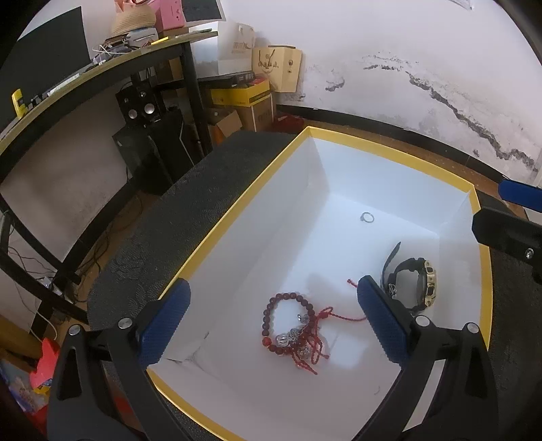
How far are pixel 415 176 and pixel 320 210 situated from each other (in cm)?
14.3

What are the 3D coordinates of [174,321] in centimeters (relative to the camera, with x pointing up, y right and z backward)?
(-5.0, -4.8, -8.6)

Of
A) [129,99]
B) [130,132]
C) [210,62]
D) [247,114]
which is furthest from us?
[247,114]

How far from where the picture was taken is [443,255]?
220mm

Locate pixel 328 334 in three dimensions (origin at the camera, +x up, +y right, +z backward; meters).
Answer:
(-0.120, 0.059, -0.188)

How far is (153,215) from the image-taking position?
12.38 inches

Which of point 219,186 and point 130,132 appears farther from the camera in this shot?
point 130,132

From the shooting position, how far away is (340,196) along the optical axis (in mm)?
307

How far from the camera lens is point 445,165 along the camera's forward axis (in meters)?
1.058

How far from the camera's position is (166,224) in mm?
301

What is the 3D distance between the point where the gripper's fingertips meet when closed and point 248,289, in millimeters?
110

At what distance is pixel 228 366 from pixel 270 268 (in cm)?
12.5

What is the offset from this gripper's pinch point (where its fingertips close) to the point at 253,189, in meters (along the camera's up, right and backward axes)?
(0.062, -0.016, -0.052)

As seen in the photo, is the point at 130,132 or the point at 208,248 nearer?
the point at 208,248

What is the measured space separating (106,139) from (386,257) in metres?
1.222

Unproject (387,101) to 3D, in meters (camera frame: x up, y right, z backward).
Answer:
(0.811, 0.795, -1.103)

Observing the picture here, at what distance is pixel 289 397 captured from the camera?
0.147 meters

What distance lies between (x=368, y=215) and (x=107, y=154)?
1183 mm

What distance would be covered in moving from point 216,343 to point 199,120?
2.678ft

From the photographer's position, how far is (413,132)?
114.8 centimetres

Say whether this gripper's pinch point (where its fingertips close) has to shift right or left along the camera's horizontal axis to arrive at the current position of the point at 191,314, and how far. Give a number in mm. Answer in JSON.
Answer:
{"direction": "left", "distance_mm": 68}

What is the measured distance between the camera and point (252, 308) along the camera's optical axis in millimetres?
213

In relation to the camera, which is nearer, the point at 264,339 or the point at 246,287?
the point at 264,339

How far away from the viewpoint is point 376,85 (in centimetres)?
105.6

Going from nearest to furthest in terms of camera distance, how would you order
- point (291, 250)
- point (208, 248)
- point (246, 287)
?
point (208, 248), point (246, 287), point (291, 250)

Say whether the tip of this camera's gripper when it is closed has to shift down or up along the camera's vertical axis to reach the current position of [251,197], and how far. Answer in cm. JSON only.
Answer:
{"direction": "up", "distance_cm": 5.5}

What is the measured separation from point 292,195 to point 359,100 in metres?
1.353
